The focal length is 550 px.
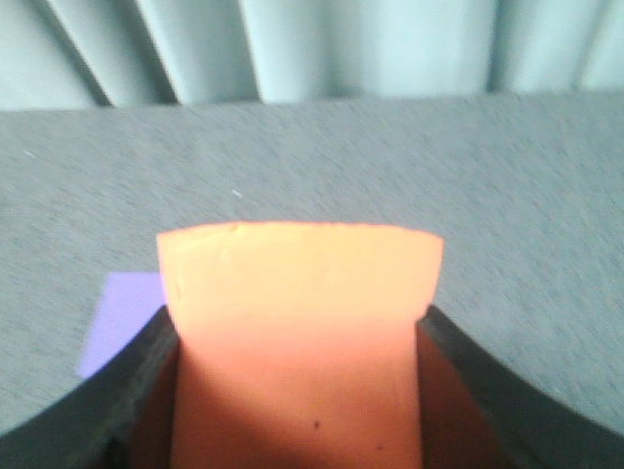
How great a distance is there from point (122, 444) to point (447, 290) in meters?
0.30

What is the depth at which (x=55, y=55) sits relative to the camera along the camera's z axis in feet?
1.54

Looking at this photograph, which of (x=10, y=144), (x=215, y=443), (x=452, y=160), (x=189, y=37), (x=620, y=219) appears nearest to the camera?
(x=215, y=443)

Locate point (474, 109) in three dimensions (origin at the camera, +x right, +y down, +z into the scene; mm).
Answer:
(130, -100, 443)

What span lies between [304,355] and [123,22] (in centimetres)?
43.5

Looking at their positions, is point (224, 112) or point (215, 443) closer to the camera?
point (215, 443)

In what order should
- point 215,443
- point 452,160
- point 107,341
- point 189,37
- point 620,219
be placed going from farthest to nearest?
point 189,37 > point 452,160 > point 620,219 > point 107,341 > point 215,443

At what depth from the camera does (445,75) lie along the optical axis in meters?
0.42

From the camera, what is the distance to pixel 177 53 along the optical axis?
17.95 inches

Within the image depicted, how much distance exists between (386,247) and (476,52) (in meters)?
0.34

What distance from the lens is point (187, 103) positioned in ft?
1.63

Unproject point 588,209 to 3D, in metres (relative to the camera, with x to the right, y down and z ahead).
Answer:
(0.185, -0.017, 0.377)

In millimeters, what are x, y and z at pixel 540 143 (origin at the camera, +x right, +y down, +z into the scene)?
(169, -67, 414)

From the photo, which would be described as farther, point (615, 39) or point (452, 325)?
point (615, 39)

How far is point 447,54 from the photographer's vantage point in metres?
0.40

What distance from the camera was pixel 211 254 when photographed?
0.355ft

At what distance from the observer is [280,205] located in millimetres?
410

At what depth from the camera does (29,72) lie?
48.0 centimetres

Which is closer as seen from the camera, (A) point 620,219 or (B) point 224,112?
(A) point 620,219

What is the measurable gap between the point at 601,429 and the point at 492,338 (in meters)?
0.28

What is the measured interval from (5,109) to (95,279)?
0.24m

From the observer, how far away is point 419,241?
0.369 feet

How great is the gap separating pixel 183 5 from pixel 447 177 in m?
0.24
